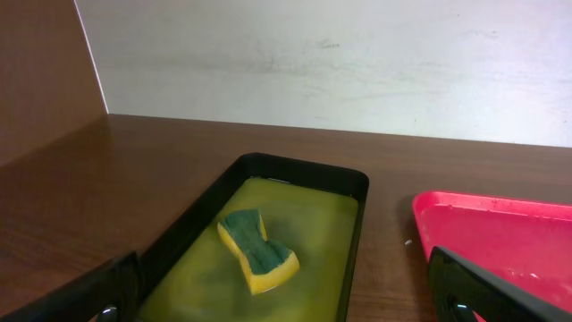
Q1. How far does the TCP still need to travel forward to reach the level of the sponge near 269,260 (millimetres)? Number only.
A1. 139

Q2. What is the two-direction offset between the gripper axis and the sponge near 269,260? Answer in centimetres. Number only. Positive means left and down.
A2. (1.6, 13.7)

